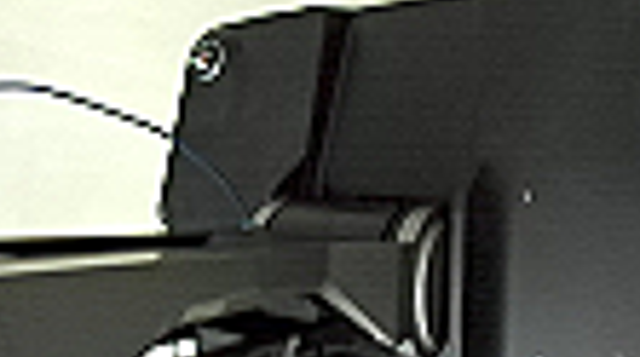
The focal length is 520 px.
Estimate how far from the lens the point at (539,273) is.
419 mm, roughly.
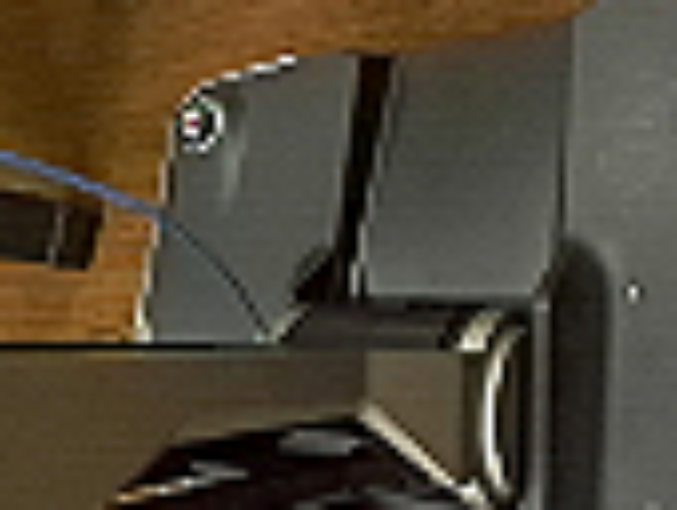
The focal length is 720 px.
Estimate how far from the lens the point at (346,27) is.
897 mm, roughly.
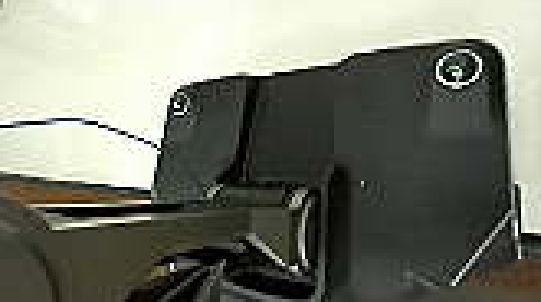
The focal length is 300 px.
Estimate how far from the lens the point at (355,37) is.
789 mm, roughly.
